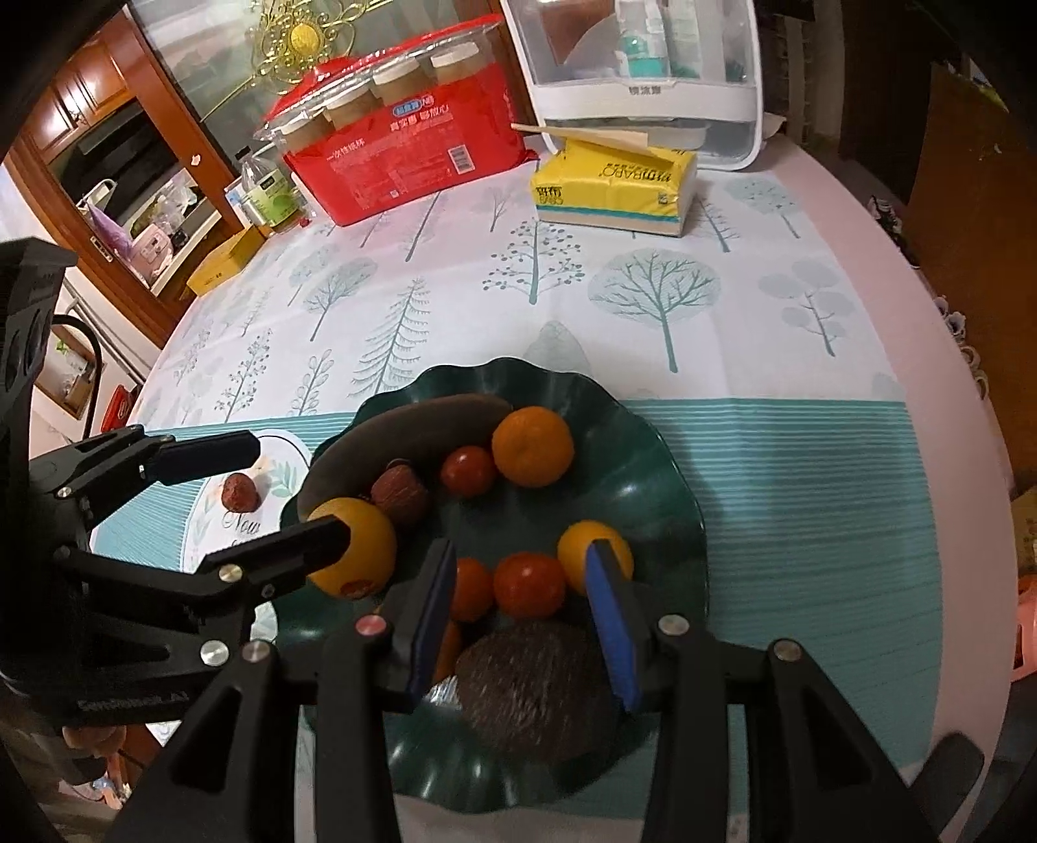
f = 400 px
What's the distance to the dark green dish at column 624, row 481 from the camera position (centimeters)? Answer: About 18.6 cm
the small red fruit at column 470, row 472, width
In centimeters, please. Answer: About 2.9 cm
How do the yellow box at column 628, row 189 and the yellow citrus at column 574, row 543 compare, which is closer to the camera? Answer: The yellow citrus
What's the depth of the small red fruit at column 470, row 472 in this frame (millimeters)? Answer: About 198 mm
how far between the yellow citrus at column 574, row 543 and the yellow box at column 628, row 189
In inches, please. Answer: About 10.6 in
